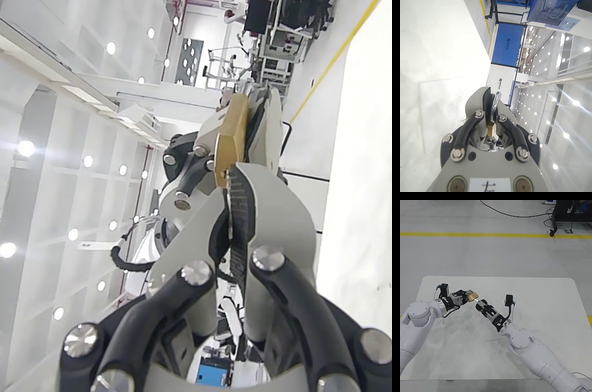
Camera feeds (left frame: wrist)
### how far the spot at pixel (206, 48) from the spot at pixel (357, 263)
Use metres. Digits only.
6.67

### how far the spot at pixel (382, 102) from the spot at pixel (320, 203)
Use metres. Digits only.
1.78

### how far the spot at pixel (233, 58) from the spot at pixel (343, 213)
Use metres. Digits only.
6.22

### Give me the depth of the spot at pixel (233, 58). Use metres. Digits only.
5.95

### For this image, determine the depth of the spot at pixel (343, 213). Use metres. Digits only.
0.42

